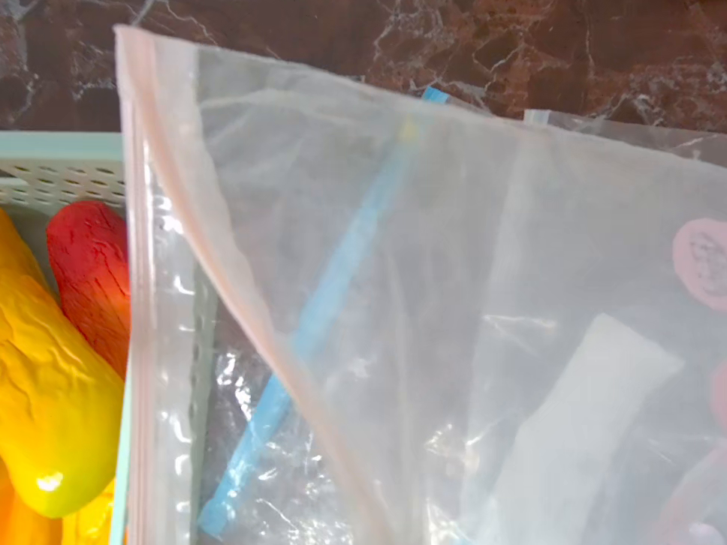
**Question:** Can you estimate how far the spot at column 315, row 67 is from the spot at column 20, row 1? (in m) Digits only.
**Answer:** 0.210

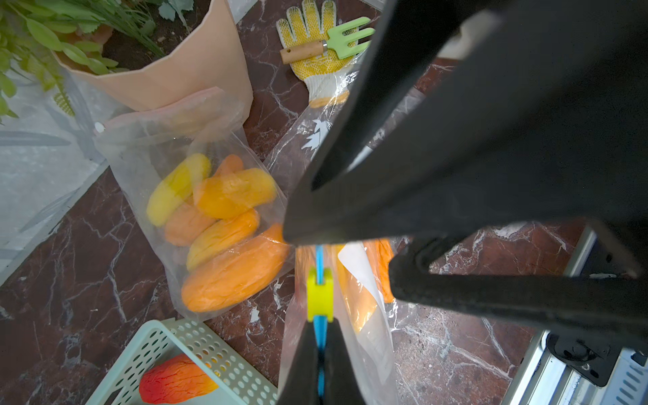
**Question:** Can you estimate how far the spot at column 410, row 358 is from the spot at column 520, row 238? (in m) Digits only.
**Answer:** 0.239

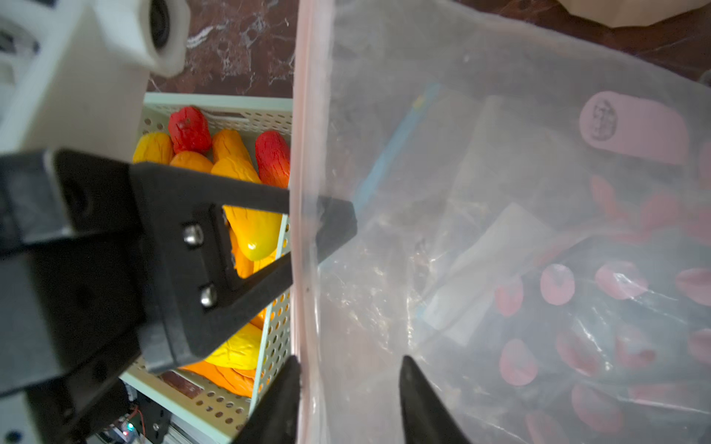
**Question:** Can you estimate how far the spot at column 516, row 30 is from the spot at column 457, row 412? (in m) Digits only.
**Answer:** 0.369

